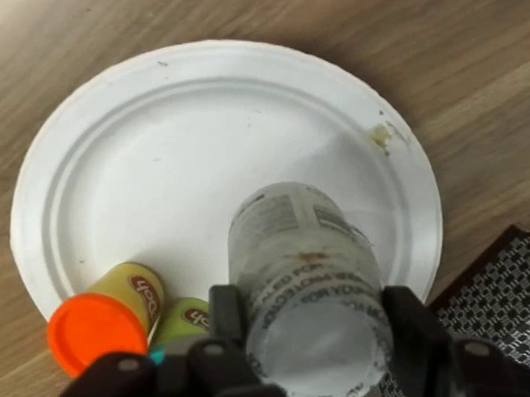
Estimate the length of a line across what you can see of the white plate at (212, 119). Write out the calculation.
Physical size ~ 19.6 cm
Edges: (17, 184), (428, 164)
Apparent size = sqrt((428 - 17)**2 + (184 - 164)**2) = 411 px
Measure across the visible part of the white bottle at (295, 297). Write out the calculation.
Physical size ~ 3.9 cm
Edges: (246, 308), (379, 279)
Apparent size = sqrt((379 - 246)**2 + (308 - 279)**2) = 136 px
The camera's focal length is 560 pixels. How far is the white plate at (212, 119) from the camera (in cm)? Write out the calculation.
Depth = focal length * physical size / apparent size = 560 * 19.6 / 411 = 26.7 cm
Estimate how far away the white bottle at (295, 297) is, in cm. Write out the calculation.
Depth = focal length * physical size / apparent size = 560 * 3.9 / 136 = 16.1 cm
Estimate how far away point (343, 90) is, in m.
0.243
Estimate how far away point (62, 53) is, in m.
0.265
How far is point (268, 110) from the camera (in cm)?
26.6
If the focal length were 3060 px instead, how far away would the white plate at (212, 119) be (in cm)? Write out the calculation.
Depth = focal length * physical size / apparent size = 3060 * 19.6 / 411 = 145.9 cm
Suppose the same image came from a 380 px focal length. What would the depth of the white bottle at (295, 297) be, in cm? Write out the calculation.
Depth = focal length * physical size / apparent size = 380 * 3.9 / 136 = 10.9 cm
